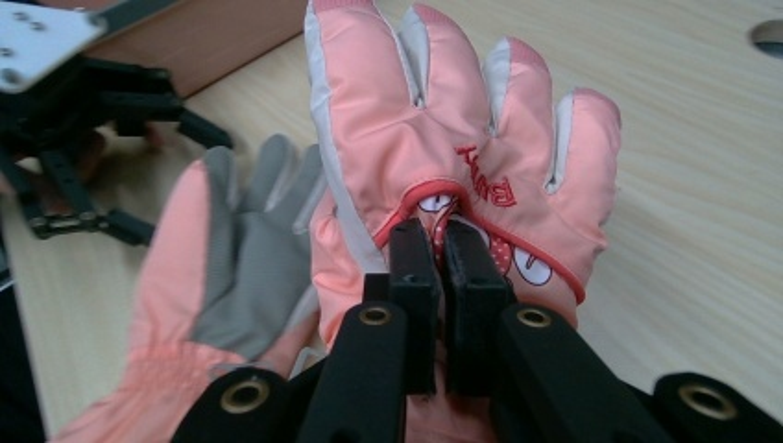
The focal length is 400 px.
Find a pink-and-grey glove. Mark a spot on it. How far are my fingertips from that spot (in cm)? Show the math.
Where the fingertips would meet: at (422, 252), depth ≈ 11.2 cm
Pink-and-grey glove: at (226, 301), depth ≈ 20.4 cm
Forward = object depth - fingertip depth = 20.4 - 11.2 = 9.2 cm
Right of the fingertips ≈ -9.3 cm
Down from the fingertips ≈ 3.2 cm
Total distance = √(forward² + right² + down²) = √(9.2² + (-9.3)² + 3.2²) = 13.5 cm
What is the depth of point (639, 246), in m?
0.214
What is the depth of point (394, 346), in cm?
6.2
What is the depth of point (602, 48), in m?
0.296
